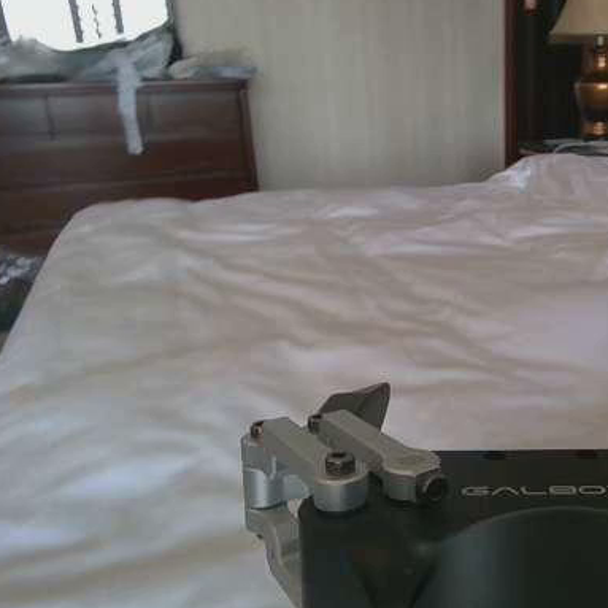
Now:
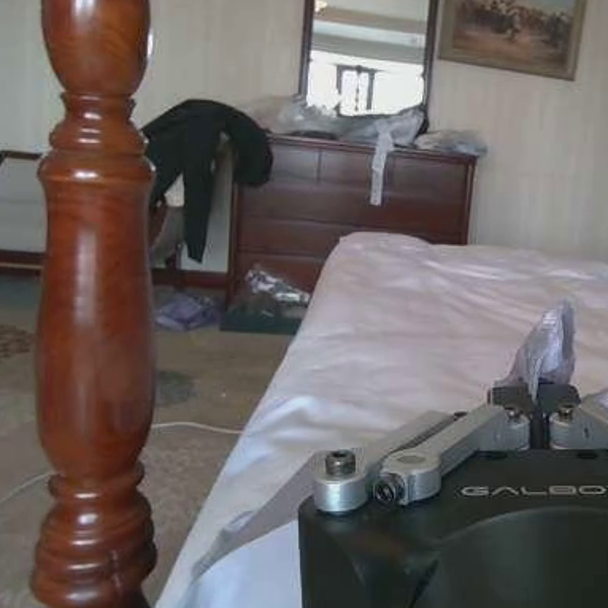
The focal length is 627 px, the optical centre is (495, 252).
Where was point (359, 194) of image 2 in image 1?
[113, 143]
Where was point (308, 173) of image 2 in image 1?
[37, 129]
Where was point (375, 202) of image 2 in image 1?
[135, 150]
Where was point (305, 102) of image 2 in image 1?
[8, 38]
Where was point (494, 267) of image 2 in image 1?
[261, 223]
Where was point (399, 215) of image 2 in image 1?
[169, 159]
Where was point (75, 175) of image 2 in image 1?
out of view
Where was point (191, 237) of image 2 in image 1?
out of view
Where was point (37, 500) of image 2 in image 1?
out of view
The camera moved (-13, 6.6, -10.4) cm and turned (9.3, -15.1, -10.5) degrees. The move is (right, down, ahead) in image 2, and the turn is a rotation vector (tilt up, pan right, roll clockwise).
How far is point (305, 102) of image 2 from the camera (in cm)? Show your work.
Match in image 1: (8, 38)
Lens distortion: too large to triangulate
Depth by eye ≈ 313.8 cm
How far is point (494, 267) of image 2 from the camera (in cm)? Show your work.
Match in image 1: (261, 223)
Lens distortion: small
Corrected for the turn = (261, 223) rotated by (-9.3, 15.1, 10.5) degrees = (435, 299)
Parallax in x = 435 - 494 = -59 px
Pixels from centre = 435 - 495 = -60 px
Depth = (focal length × move right - pixels from centre × move ahead) / parallax = (627 × (-13) - (-60) × (-10.4)) / (-59) = (-8151 - 624) / (-59) = -8775 / (-59) = 148.7 cm
